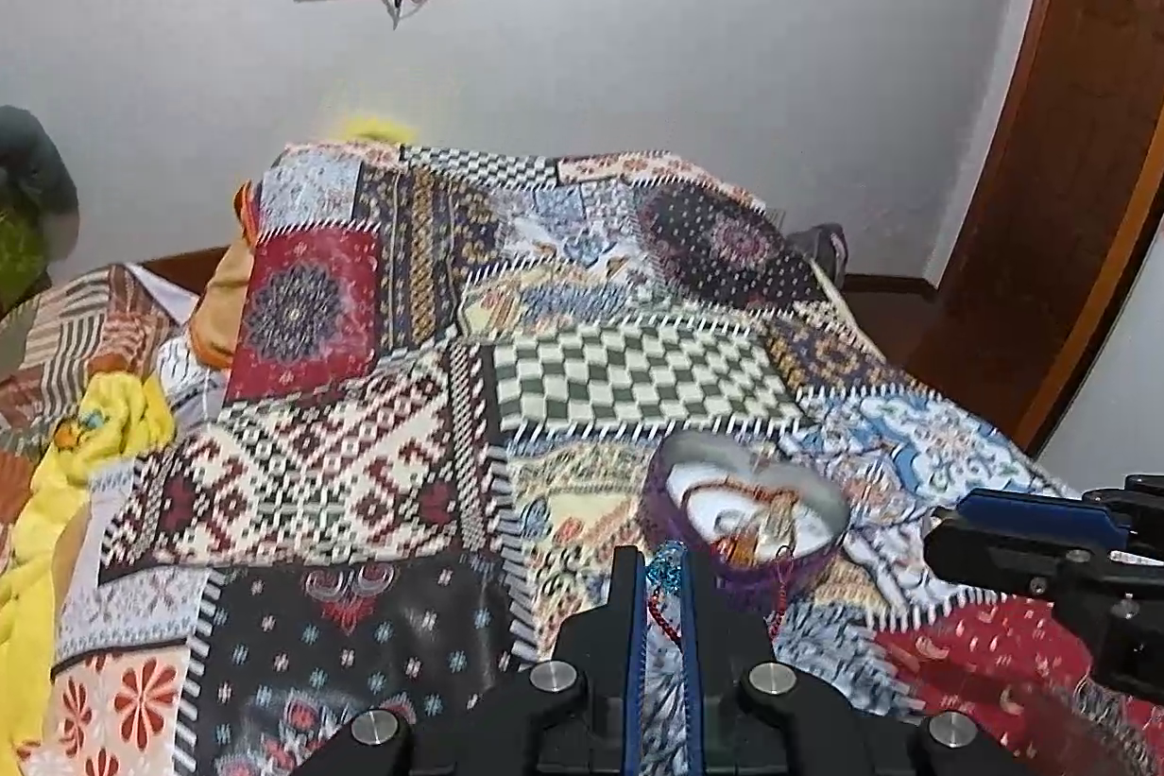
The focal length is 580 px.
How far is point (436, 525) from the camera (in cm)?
27.0
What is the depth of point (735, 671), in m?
0.082
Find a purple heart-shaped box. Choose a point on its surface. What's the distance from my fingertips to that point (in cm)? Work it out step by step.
Where the fingertips would meet: pixel (666, 569), depth ~ 13.1 cm
Purple heart-shaped box: pixel (662, 519), depth ~ 25.1 cm
Forward = object depth - fingertip depth = 25.1 - 13.1 = 12.0 cm
Right of the fingertips ~ -0.2 cm
Down from the fingertips ~ 0.9 cm
Distance = sqrt(forward**2 + right**2 + down**2) = sqrt(12.0**2 + (-0.2)**2 + 0.9**2) = 12.0 cm
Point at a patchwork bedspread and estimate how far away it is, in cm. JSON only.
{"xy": [473, 344], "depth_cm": 36.2}
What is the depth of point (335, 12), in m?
0.933
